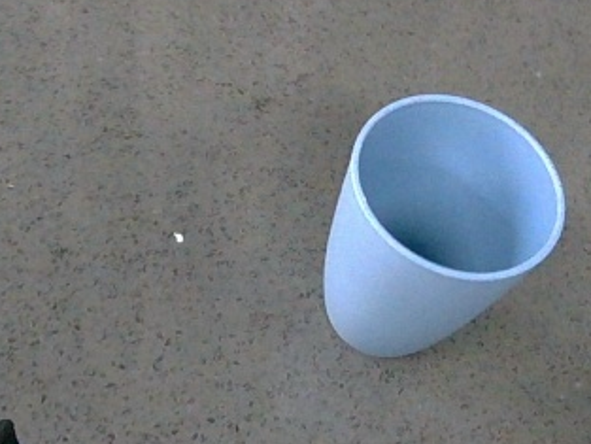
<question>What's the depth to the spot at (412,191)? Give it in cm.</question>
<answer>Roughly 32.6 centimetres from the viewpoint.</answer>
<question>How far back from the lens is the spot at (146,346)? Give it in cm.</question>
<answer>Close to 32.3 centimetres.</answer>
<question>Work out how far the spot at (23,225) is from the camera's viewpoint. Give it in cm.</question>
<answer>Close to 34.4 centimetres.</answer>
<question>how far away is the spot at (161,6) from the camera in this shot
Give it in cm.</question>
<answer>It's roughly 44.9 centimetres from the lens.</answer>
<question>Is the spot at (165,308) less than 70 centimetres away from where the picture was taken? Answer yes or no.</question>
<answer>Yes.</answer>
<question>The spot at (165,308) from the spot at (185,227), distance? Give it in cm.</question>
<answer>I get 4.5 centimetres.</answer>
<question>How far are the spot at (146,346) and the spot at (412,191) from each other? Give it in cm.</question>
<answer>Roughly 13.3 centimetres.</answer>
